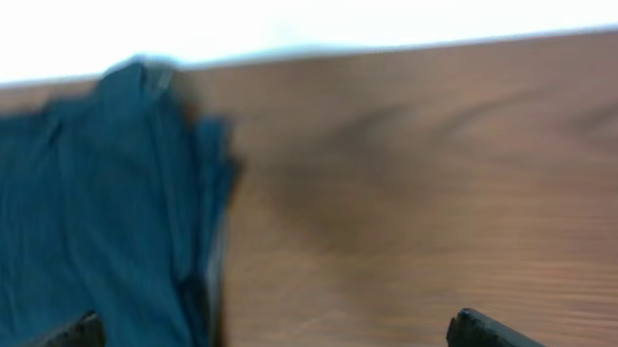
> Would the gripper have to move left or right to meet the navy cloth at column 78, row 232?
left
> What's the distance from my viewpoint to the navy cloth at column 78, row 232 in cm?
28.6 centimetres
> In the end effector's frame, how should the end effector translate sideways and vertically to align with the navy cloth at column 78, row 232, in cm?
left: 15.8 centimetres / down: 7.6 centimetres
